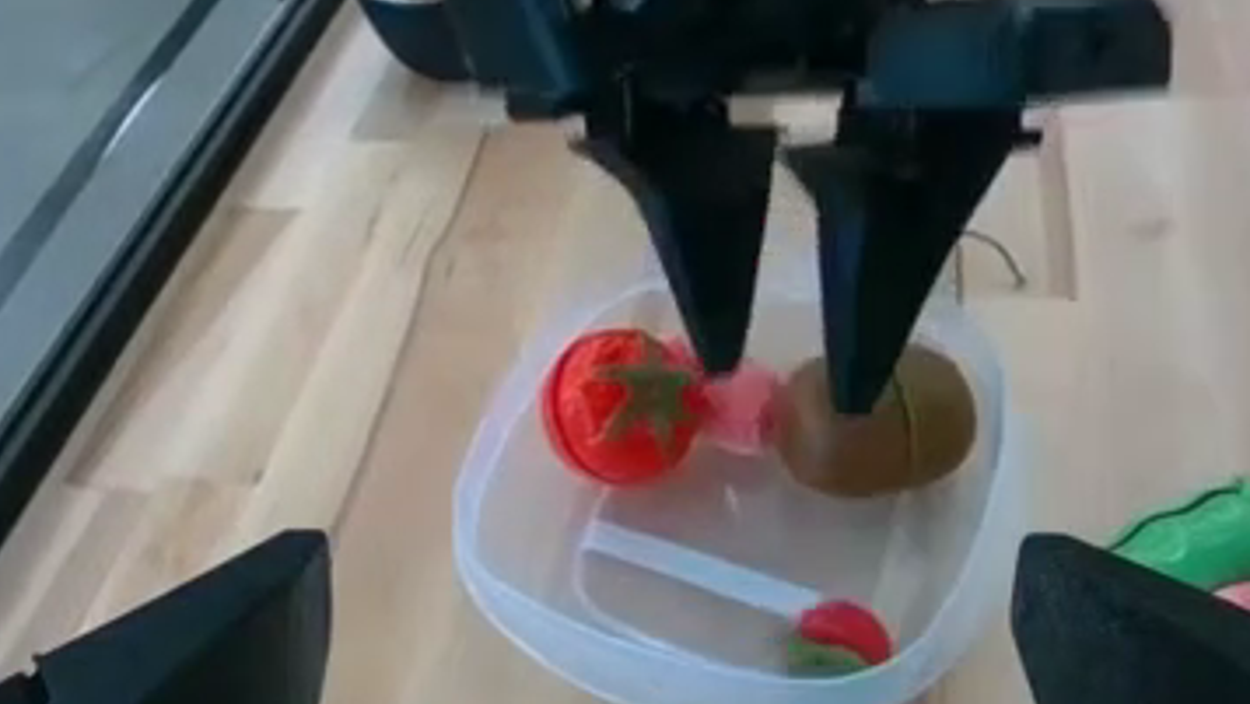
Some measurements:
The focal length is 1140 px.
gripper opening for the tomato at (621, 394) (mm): 54
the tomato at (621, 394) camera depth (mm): 380
